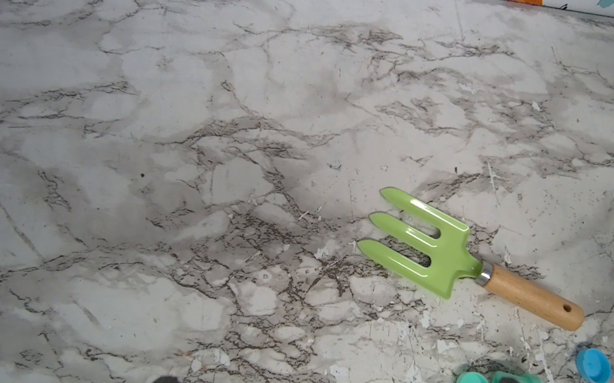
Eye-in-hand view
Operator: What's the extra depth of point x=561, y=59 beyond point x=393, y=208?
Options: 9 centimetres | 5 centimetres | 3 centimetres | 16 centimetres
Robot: 9 centimetres
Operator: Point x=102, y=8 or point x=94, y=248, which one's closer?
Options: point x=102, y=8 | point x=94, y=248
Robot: point x=94, y=248
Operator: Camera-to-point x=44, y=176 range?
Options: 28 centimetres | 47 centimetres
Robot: 28 centimetres
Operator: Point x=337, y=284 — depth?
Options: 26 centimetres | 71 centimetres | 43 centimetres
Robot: 26 centimetres
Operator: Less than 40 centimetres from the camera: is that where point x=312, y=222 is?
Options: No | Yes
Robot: Yes
